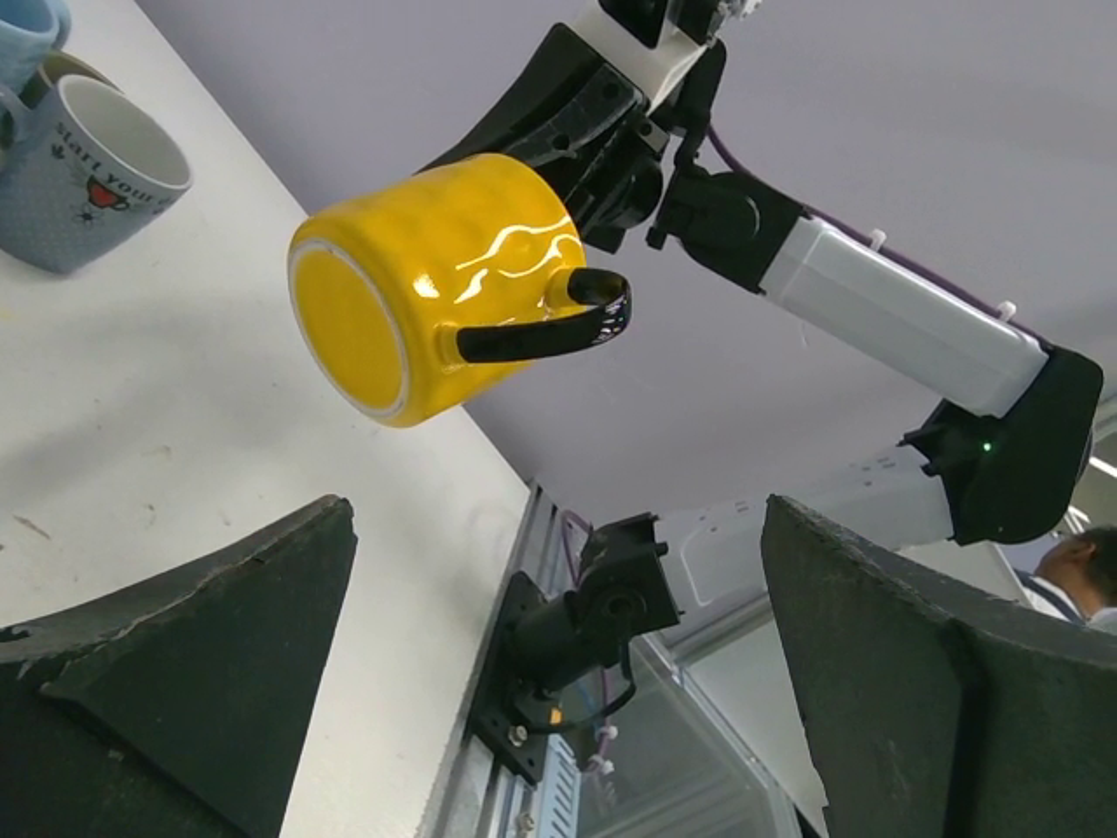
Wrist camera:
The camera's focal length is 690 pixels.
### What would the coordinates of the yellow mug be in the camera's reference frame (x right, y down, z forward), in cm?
(-3.8, -4.8, 22.5)

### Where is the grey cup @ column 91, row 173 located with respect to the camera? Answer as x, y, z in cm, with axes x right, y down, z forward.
(-22.4, -12.1, 32.4)

